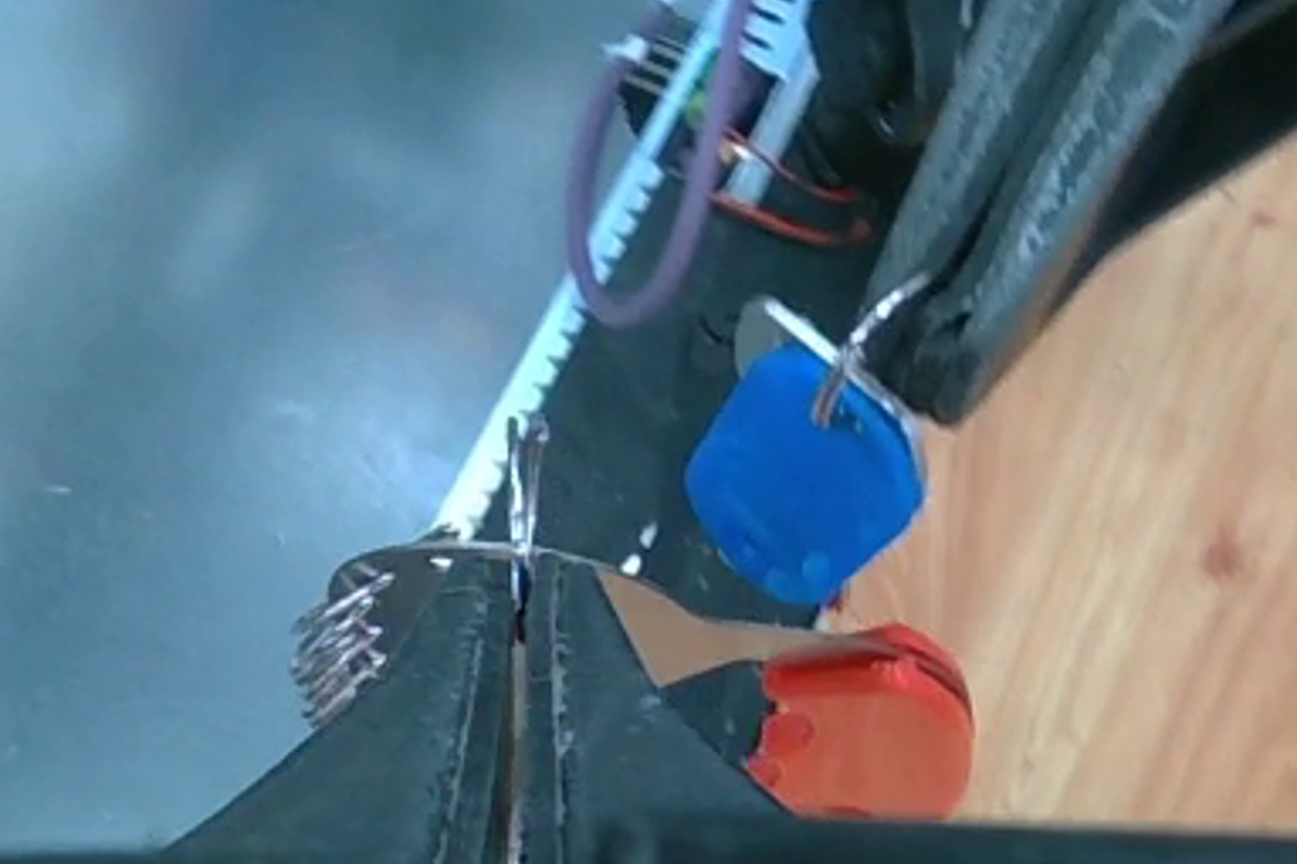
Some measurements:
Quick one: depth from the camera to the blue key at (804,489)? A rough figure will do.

It's 6 in away.

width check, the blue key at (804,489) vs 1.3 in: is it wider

no

